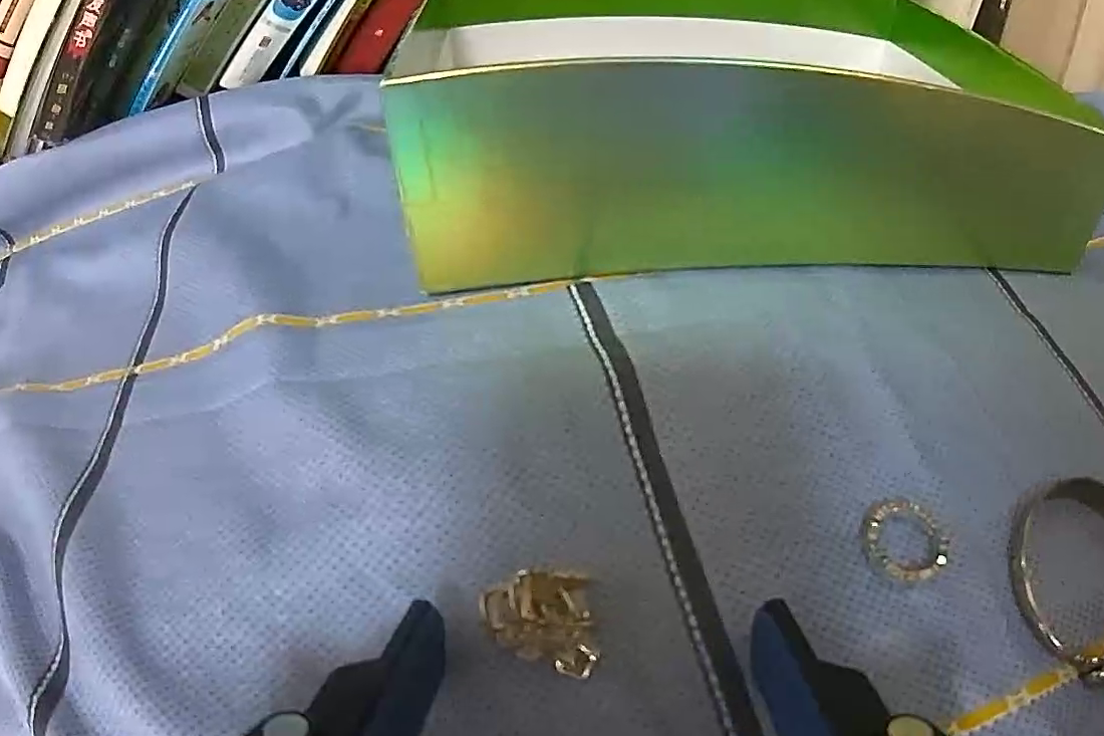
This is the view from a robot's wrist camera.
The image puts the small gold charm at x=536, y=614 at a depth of 122 millimetres.
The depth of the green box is 146 millimetres.
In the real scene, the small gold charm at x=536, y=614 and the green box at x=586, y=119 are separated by 123 millimetres, point to point.
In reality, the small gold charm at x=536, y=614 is 23 millimetres wide.
